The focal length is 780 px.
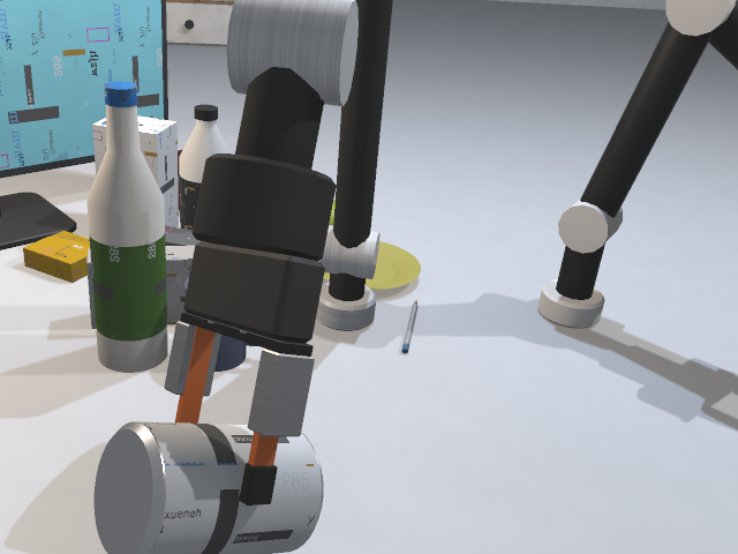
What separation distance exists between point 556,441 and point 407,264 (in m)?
0.38

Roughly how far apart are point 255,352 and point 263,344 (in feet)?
1.62

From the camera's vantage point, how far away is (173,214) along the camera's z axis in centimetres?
115.2

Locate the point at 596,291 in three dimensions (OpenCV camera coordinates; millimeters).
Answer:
(300, 19, 1041)

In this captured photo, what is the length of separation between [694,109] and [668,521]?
1.76 meters

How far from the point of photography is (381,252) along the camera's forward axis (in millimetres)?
1144

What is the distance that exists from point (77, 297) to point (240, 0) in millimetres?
642

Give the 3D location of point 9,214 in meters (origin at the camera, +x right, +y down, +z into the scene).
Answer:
(-0.534, -0.093, 1.139)

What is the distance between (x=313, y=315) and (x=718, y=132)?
187.5cm

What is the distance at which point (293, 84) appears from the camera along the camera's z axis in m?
0.42

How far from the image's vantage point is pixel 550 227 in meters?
1.32

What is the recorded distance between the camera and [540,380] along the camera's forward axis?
90.1 centimetres

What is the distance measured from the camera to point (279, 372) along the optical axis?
1.291ft

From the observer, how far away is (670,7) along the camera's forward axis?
2.724ft

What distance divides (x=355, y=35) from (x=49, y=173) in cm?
102.8

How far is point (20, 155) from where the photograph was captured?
1.10m

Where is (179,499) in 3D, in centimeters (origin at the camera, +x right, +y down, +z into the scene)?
(-9.4, 11.0, 38.3)

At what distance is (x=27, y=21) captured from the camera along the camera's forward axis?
40.92 inches
